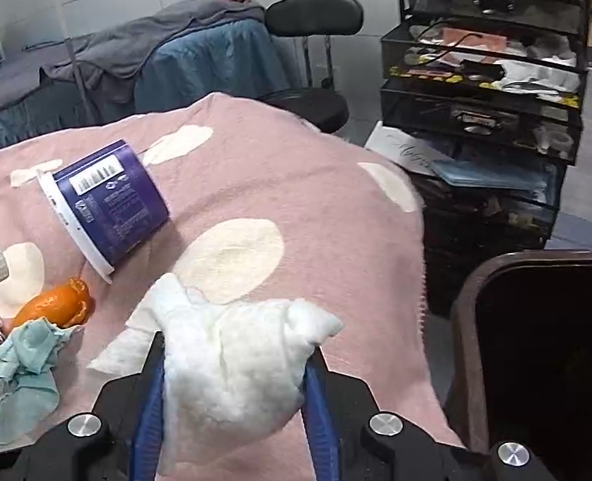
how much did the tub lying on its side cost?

can't tell from the photo

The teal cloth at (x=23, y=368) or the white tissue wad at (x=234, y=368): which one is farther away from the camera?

The teal cloth

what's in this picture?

A gripper holds a crumpled white tissue or cloth over a spotted fabric surface with some trash on it, next to a dark open bin and a black drawer unit.

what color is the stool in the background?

The stool is black.

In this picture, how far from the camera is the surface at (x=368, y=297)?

About 9.6 inches

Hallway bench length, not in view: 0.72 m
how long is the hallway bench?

0.72 m

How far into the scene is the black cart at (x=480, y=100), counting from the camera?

About 23.4 inches

